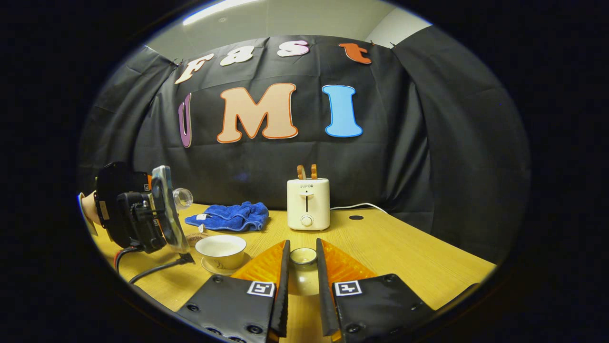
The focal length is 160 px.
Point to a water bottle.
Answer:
(182, 196)

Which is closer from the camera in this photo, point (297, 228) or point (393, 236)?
point (393, 236)

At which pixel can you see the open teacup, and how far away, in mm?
[221, 251], 189 mm

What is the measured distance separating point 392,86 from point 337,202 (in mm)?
770

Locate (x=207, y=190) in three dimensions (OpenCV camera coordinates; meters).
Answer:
(-0.521, 0.092, 0.693)

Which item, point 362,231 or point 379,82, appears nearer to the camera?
point 362,231

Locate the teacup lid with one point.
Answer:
(303, 267)

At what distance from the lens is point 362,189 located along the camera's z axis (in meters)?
0.668

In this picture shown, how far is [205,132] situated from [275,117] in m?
0.386

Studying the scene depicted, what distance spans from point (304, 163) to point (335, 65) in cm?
68.3

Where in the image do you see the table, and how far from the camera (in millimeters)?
(404, 252), 236 millimeters

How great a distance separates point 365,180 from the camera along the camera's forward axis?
0.660m

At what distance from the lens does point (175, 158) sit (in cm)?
64.3

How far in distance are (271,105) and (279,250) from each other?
71.2 centimetres

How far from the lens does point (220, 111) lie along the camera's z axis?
638 millimetres

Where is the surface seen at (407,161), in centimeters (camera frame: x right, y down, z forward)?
(47.8, -7.1, 59.6)

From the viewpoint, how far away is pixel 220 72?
0.632m

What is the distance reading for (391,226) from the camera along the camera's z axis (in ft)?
1.328

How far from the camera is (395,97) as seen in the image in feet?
1.963

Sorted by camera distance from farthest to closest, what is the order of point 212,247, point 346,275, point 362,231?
point 362,231 → point 212,247 → point 346,275

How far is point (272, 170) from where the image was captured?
0.681 metres
